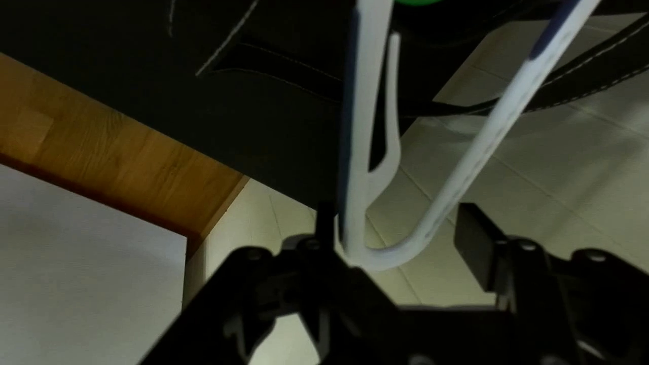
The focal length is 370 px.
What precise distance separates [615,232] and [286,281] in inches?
11.71

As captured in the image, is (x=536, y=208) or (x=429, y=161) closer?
(x=536, y=208)

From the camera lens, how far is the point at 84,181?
2.815 ft

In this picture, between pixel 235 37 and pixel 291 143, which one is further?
pixel 291 143

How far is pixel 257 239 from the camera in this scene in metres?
0.760

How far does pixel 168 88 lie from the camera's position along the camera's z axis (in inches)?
15.27

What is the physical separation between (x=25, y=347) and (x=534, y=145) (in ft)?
2.325

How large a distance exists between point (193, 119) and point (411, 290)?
306mm

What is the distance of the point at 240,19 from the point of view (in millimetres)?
370

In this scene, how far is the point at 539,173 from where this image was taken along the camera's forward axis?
361 mm

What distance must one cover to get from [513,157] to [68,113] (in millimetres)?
842

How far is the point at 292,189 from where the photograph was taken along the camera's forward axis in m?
0.493

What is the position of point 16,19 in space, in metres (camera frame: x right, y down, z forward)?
(-0.272, -0.144, 0.325)

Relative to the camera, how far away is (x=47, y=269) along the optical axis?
2.086ft

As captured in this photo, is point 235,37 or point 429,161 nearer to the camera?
point 235,37

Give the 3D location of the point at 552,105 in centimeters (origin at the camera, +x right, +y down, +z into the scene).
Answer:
(13.7, -4.8, 22.7)

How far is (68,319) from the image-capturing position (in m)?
0.595
